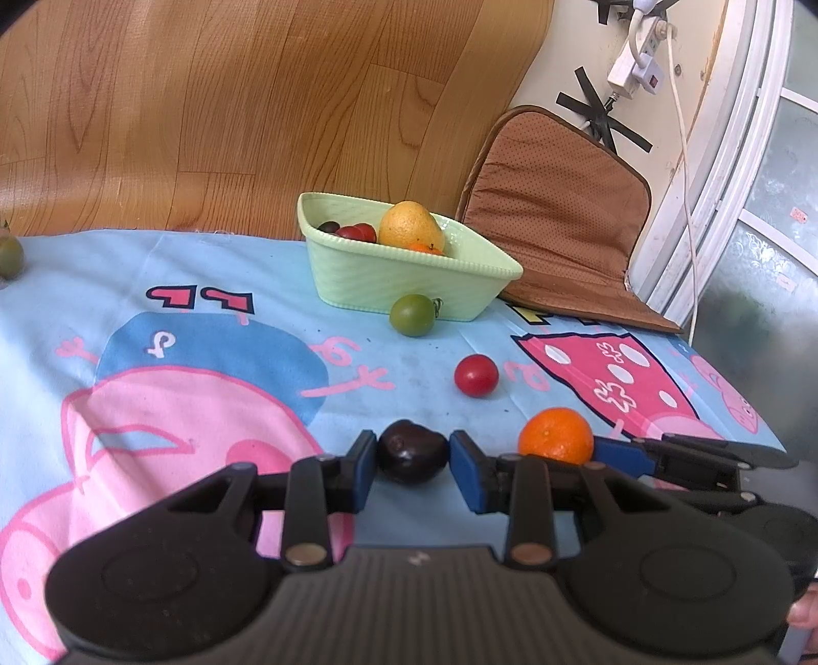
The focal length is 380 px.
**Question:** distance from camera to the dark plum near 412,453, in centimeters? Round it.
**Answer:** Roughly 14 cm from the viewpoint.

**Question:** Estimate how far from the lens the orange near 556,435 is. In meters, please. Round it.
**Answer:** Close to 0.17 m.

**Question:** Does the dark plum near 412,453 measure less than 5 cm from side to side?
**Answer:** yep

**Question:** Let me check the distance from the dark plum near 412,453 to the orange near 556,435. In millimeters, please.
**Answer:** Close to 72 mm.

